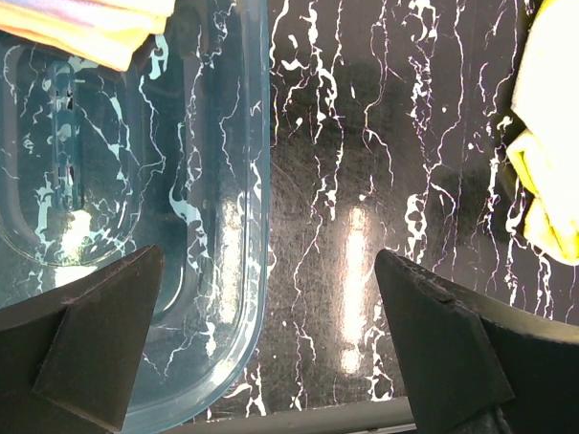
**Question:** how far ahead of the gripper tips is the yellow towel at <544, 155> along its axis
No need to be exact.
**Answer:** About 8 inches

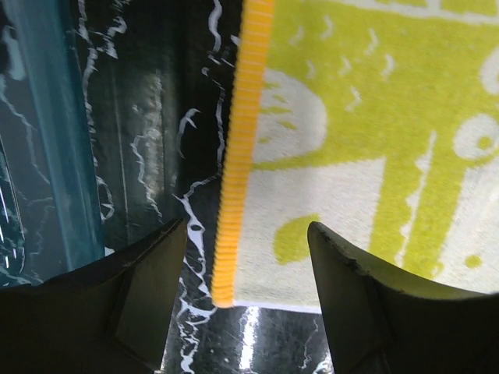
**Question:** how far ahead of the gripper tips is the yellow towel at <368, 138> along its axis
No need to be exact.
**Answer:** About 2 inches

